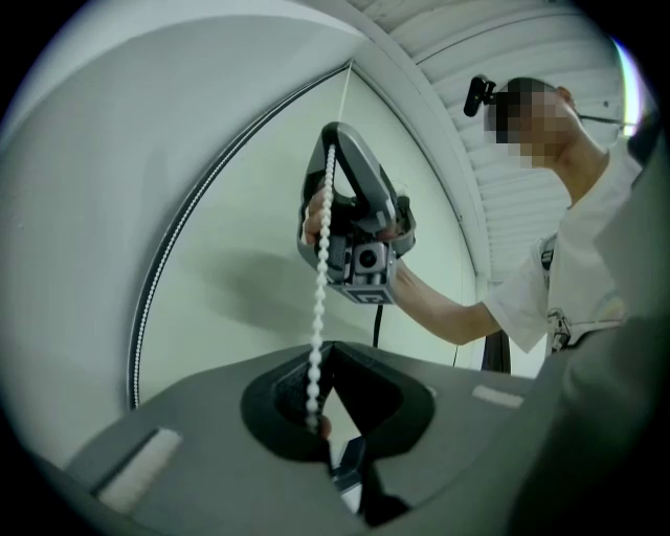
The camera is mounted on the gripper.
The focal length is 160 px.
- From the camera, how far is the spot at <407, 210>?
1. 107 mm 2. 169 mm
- 2
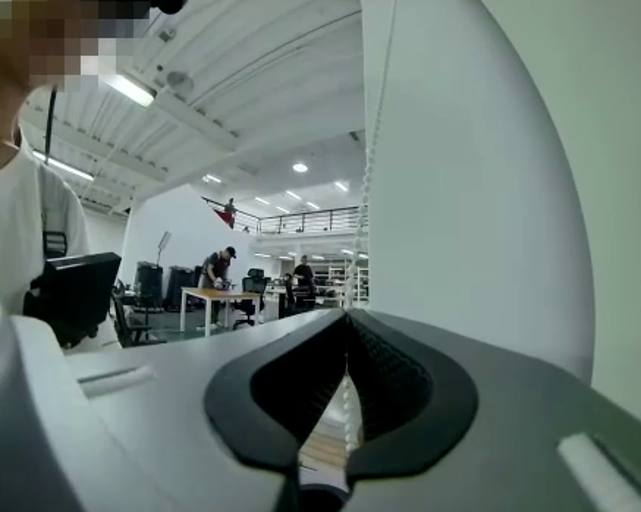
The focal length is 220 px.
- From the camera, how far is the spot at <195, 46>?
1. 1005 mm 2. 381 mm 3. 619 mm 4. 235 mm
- 1
